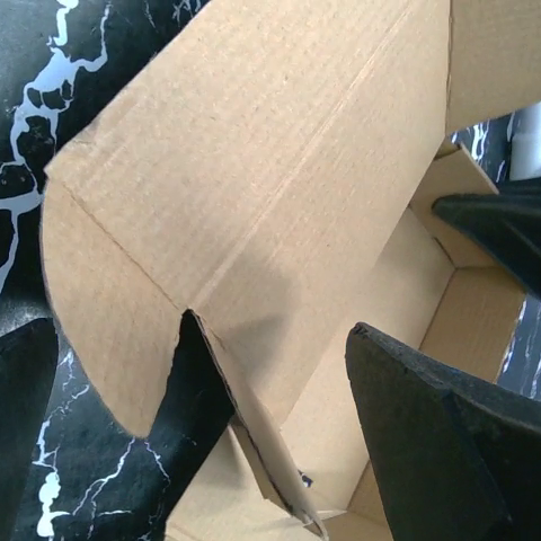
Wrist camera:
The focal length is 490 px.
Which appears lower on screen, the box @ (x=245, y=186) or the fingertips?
the fingertips
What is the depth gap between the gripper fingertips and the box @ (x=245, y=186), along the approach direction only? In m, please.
0.037
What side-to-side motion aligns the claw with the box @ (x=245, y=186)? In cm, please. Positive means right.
+1.4
